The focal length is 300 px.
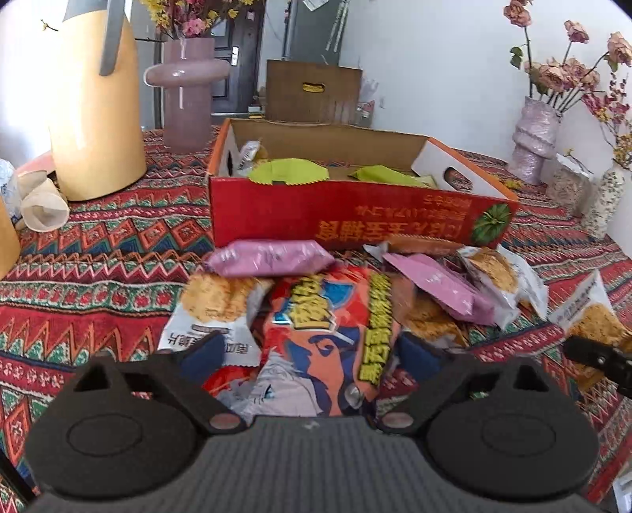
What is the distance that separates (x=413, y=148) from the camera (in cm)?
44.4

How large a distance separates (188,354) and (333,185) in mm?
160

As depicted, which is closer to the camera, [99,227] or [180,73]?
[99,227]

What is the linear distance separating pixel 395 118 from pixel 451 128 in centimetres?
55.7

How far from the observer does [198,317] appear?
159 mm

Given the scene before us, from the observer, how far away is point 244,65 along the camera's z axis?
12.137 feet

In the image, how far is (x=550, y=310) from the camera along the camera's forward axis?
23.3 cm

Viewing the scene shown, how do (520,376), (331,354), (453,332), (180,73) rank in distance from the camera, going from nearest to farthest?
(520,376)
(331,354)
(453,332)
(180,73)

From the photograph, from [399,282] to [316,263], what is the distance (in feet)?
0.180

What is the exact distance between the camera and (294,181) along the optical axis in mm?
205

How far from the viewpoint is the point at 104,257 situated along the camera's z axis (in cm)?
21.7

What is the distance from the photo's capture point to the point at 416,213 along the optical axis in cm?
24.9

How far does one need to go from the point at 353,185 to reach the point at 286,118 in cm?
102.8

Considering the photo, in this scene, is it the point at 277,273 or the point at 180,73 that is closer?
the point at 277,273

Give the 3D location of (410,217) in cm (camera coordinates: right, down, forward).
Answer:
(8.7, -4.0, 25.2)

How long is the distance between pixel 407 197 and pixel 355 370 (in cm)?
16.2

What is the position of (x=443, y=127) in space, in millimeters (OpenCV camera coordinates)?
(618, -639, 1193)

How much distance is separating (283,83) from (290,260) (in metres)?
1.106

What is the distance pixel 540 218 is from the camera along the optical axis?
0.440 m

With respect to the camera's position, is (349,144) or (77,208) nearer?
(77,208)

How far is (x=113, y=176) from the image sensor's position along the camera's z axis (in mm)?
298

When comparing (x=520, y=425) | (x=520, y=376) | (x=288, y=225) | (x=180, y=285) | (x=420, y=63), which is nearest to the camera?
(x=520, y=425)

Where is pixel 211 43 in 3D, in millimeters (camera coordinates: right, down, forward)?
(-164, -356, 361)
